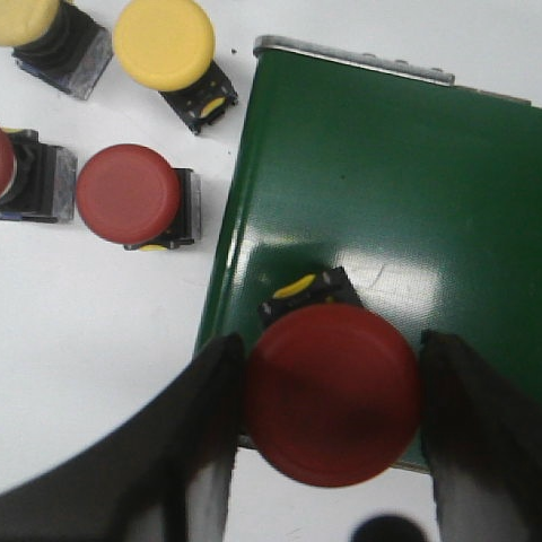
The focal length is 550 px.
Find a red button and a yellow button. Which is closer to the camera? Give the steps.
Red button: at (333, 400), depth ≈ 11.5 cm
Yellow button: at (163, 36), depth ≈ 21.1 cm
Depths: 11.5 < 21.1
Closer: red button
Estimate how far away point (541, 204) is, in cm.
22.3
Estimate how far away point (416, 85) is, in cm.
22.1
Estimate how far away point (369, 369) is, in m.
0.116
